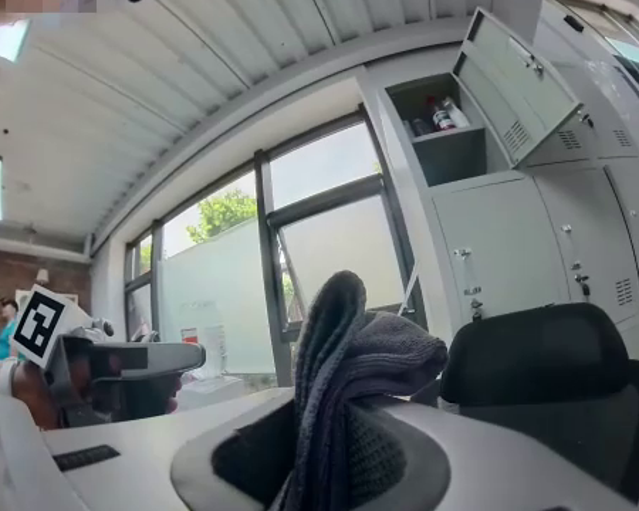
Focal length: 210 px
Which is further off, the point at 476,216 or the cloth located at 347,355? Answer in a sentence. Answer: As for the point at 476,216 and the cloth located at 347,355, the farther away is the point at 476,216.
